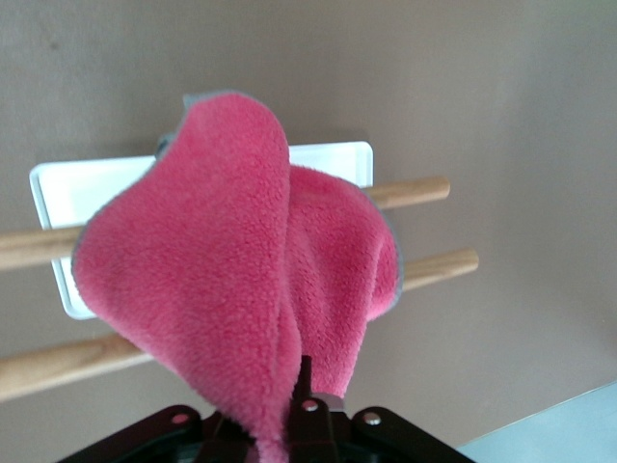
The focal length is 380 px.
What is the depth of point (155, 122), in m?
0.25
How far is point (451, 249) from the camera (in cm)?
37.7
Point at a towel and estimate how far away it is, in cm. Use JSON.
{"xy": [238, 262], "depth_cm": 11.9}
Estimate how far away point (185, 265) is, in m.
0.12
